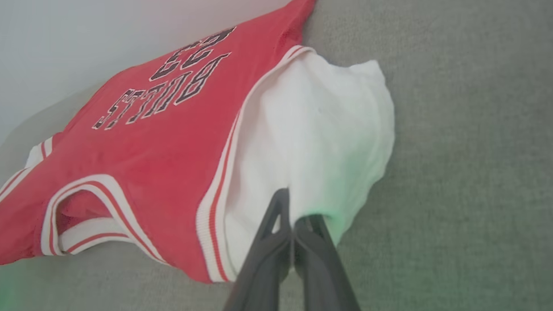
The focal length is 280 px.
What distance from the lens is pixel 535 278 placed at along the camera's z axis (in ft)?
0.38

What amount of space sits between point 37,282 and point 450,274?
379 mm

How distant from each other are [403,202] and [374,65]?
0.10m

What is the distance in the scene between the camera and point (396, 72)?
18.3 centimetres

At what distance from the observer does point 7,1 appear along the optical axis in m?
0.47

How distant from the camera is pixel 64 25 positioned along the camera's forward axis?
0.51 m

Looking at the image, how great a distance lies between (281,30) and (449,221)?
0.605ft

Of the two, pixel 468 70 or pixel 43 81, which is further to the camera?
pixel 43 81

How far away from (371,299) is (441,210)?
58 mm

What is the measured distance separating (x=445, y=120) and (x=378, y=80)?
0.05 metres

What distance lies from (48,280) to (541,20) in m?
0.46

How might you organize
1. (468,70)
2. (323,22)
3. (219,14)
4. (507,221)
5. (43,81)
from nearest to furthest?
(507,221) < (468,70) < (323,22) < (219,14) < (43,81)

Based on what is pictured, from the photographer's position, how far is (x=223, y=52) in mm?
262

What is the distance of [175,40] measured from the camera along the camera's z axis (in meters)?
0.52

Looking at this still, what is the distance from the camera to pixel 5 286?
33.5 cm

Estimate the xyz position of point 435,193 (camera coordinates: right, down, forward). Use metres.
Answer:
(0.084, 0.020, 0.146)

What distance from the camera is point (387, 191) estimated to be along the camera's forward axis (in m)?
0.16

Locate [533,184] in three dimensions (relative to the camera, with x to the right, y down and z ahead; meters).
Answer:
(0.122, 0.014, 0.128)

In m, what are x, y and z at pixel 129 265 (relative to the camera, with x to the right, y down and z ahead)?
(-0.120, 0.090, 0.236)

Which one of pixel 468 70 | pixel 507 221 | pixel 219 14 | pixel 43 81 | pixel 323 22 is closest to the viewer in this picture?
pixel 507 221

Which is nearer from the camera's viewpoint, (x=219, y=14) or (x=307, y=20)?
(x=307, y=20)

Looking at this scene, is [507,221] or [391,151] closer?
[507,221]

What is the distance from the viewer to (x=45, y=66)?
0.60 metres
